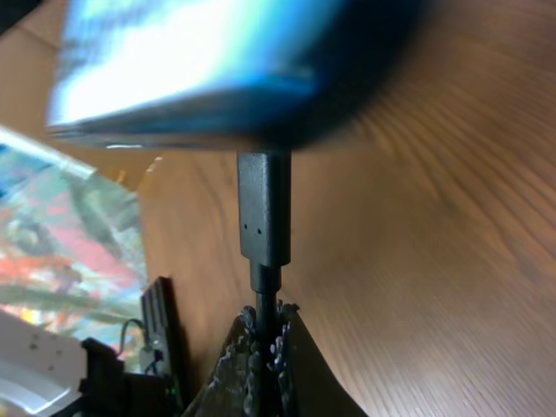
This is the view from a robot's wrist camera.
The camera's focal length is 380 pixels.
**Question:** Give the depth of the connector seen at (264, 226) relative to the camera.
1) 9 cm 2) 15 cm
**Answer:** 1)

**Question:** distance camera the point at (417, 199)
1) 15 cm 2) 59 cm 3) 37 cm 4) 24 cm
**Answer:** 3)

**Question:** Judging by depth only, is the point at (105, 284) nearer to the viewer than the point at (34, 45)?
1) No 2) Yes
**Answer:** 1)

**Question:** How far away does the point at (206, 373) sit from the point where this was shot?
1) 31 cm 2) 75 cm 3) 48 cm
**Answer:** 3)

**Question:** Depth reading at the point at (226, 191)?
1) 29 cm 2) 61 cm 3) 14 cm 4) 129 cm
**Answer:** 2)

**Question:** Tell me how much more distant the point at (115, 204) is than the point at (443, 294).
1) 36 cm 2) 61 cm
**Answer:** 2)

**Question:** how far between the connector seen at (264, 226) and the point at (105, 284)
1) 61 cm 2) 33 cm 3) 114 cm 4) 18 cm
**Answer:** 3)

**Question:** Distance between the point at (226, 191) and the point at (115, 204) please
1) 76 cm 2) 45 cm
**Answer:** 2)

